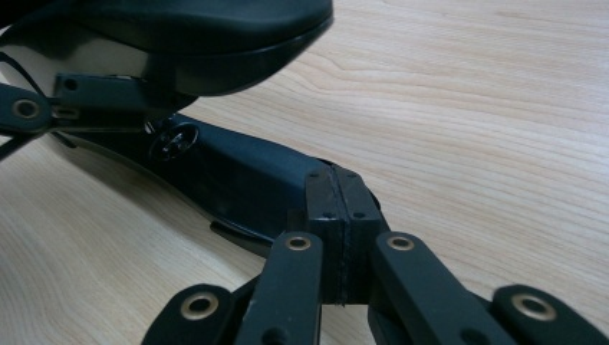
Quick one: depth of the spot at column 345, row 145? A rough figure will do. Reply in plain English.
Depth: 0.17 meters.
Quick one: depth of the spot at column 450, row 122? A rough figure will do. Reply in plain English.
Depth: 0.16 meters.
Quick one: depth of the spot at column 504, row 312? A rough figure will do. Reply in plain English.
Depth: 0.05 meters.
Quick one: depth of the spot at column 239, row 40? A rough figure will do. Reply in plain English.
Depth: 0.07 meters.
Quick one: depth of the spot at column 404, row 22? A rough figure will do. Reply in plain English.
Depth: 0.24 meters.
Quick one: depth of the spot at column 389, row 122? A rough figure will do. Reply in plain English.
Depth: 0.17 meters.
